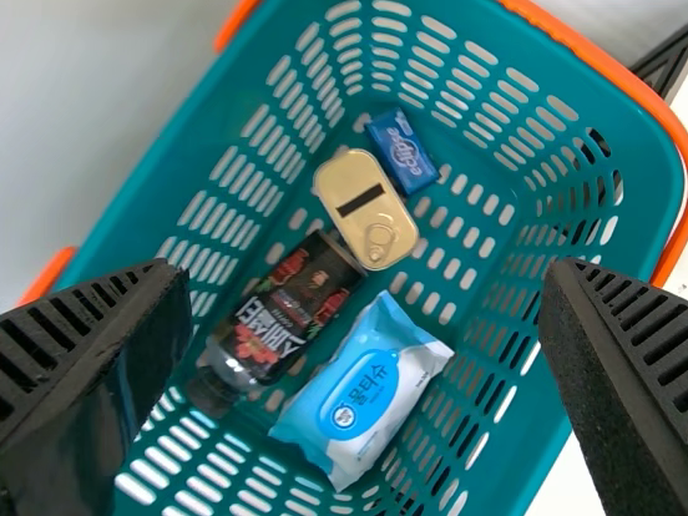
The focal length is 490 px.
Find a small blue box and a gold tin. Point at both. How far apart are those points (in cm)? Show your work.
Small blue box: pixel (401, 151), depth ~ 43.7 cm
Gold tin: pixel (365, 210), depth ~ 40.5 cm
Offset across the image ~ 6.2 cm
Depth offset = 43.7 - 40.5 = 3.2 cm
Straight-line distance = sqrt(offset across the image**2 + depth offset**2) = sqrt(6.2**2 + 3.2**2) = 7.0 cm
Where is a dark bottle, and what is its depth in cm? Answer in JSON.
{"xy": [284, 319], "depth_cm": 37.0}
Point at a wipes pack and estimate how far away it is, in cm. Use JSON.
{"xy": [363, 393], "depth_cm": 38.3}
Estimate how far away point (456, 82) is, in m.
0.381
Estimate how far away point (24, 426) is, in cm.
6.4
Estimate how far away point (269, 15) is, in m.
0.256
